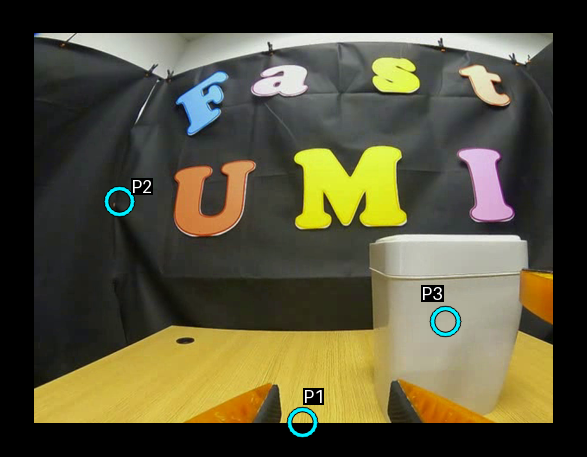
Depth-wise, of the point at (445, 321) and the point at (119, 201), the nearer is the point at (445, 321).
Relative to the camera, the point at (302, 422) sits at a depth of 28.3 centimeters.
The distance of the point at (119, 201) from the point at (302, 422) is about 100.7 centimeters.
